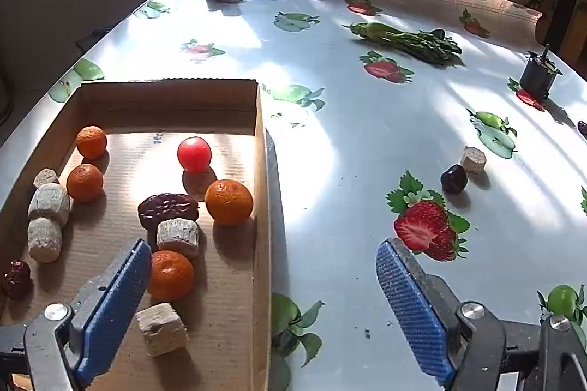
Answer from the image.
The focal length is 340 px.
### How wide is the red tomato @ (x=195, y=152) from the gripper's point of view? No need to be exact.
about 3 cm

### I need the actual distance from the cardboard tray @ (x=210, y=386) to the dark round fruit @ (x=16, y=278), not the on-screen one. No need to be exact.
about 16 cm

### Report the depth value at the dark round fruit @ (x=16, y=278). No need to be exact.
about 18 cm

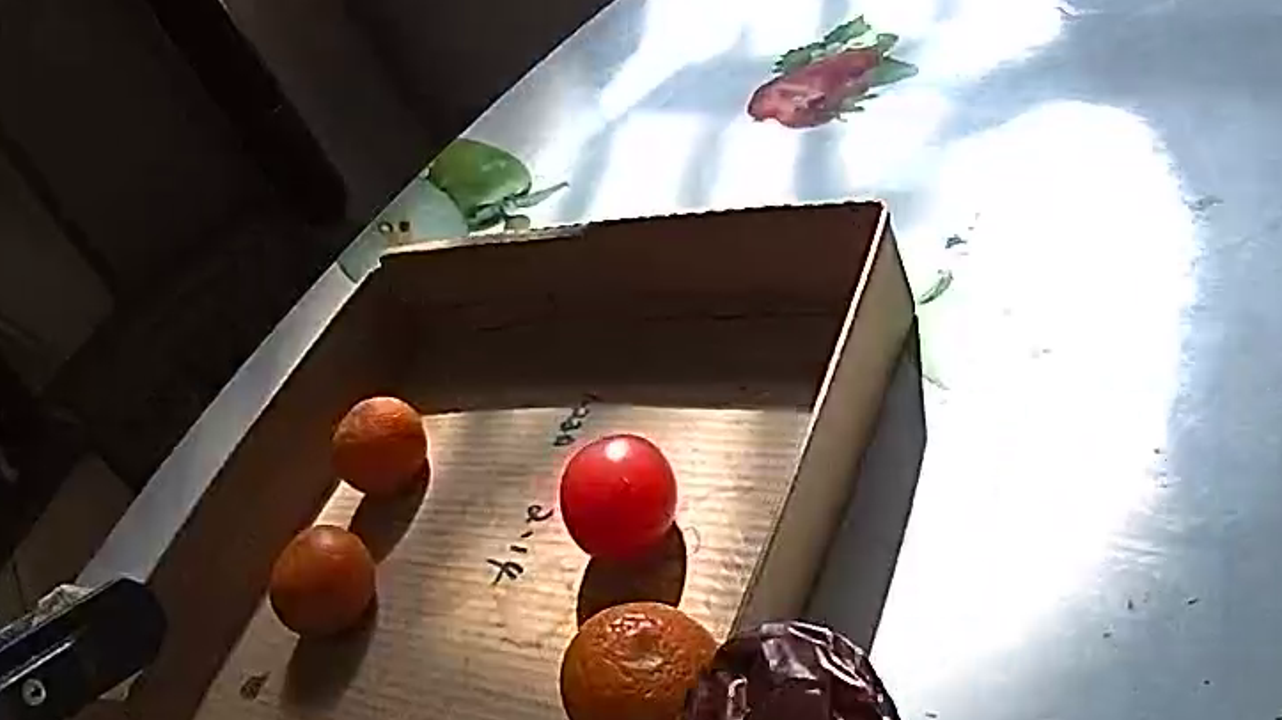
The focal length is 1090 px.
### How wide is the tomato @ (x=616, y=483) from the gripper's point of view? No need to be exact.
about 3 cm

### I need the actual distance from the tomato @ (x=616, y=483) to the orange @ (x=635, y=660), not the on-screen one. No need to be exact.
about 6 cm

### Report the depth value at the orange @ (x=635, y=660). No need to be exact.
about 22 cm

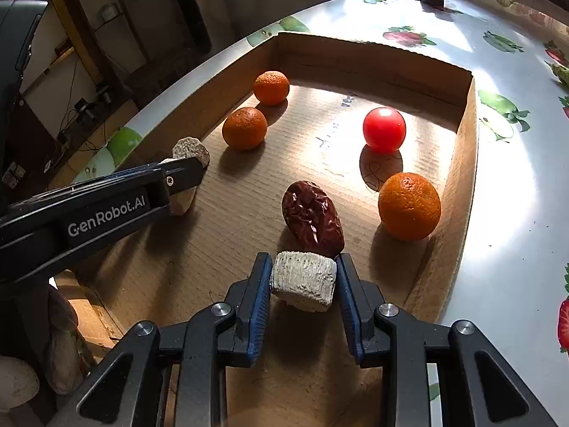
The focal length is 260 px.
### I need the actual distance from the small dark date @ (x=310, y=216) to the orange @ (x=409, y=204), not the on-screen one. No need to be exact.
about 5 cm

### Report the depth value at the small dark date @ (x=310, y=216). No need to be exact.
about 12 cm

